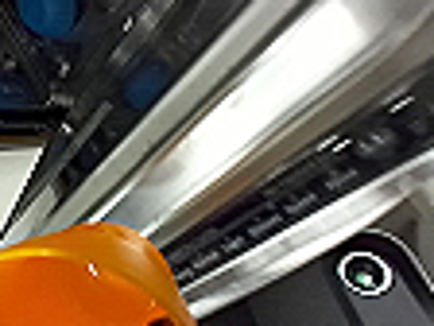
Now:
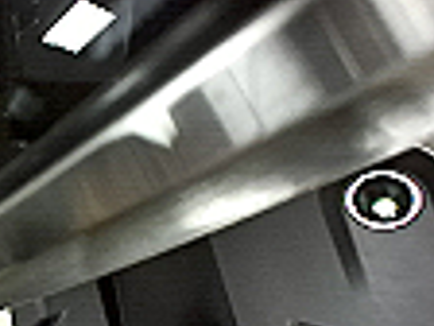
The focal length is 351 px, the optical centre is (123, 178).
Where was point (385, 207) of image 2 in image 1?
[365, 278]
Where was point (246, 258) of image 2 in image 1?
[275, 317]
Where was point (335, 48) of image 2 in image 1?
moved
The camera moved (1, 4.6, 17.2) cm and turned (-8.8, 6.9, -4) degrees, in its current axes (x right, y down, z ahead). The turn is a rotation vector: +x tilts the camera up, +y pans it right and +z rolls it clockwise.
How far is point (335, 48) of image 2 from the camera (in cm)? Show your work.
In image 1: it moved, so can't triangulate
Estimated depth ≈ 6.6 cm
